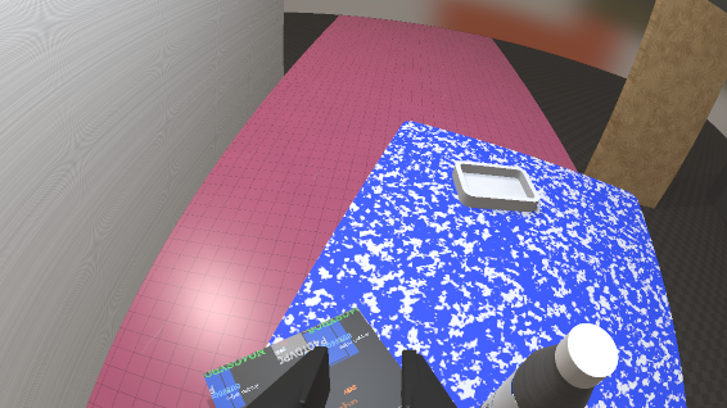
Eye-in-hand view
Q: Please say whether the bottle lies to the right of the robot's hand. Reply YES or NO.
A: YES
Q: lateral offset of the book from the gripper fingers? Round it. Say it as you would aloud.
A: left two centimetres
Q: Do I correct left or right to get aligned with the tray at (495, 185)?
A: right
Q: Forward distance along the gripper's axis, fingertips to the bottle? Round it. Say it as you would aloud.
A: three centimetres
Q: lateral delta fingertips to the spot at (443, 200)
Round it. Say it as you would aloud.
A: right six centimetres
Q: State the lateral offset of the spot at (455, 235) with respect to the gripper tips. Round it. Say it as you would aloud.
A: right seven centimetres
